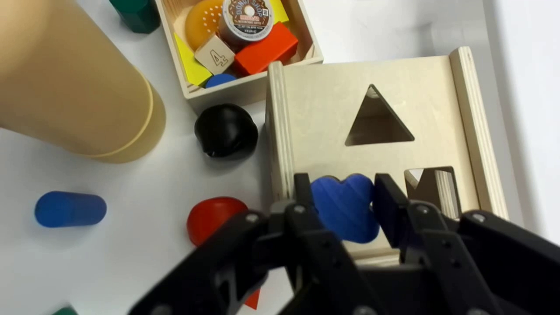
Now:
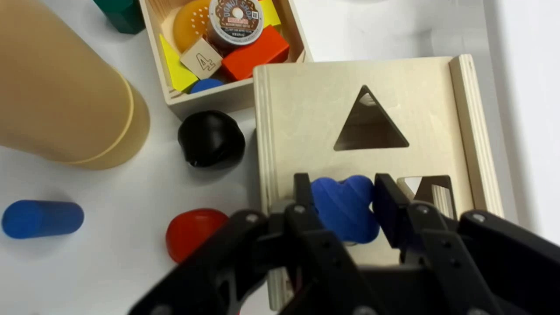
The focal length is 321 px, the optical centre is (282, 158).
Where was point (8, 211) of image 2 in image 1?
[40, 201]
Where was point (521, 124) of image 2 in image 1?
[518, 109]
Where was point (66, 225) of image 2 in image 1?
[90, 217]
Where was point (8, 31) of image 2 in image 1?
[57, 32]
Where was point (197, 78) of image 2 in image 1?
[211, 73]
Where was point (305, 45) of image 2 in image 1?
[314, 40]
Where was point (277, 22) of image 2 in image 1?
[285, 18]
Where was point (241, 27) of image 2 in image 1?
[253, 24]
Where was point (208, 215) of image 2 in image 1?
[226, 202]
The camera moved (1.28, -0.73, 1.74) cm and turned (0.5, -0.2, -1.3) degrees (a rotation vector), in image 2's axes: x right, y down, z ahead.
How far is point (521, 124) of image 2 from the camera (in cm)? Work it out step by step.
Same point in image 1: (518, 109)
Lens distortion: small
Corrected for the turn = (518, 109) rotated by (-0.5, 0.2, 1.3) degrees = (520, 117)
Parallax in y = 117 - 124 = -7 px, too small to triangulate
Estimated depth ≈ 22.7 cm
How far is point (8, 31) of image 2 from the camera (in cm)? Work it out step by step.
Same point in image 1: (57, 32)
Lens distortion: small
Corrected for the turn = (57, 32) rotated by (-0.5, 0.2, 1.3) degrees = (62, 30)
Parallax in x = 62 - 8 = 54 px
Pixels from centre = 62 - 282 = -220 px
Depth = (focal length × move right - pixels from centre × move ahead) / parallax = (321 × 1.28 - (-220) × 1.74) / 54 = (410.88 - (-382.8)) / 54 = 793.68 / 54 = 14.7 cm
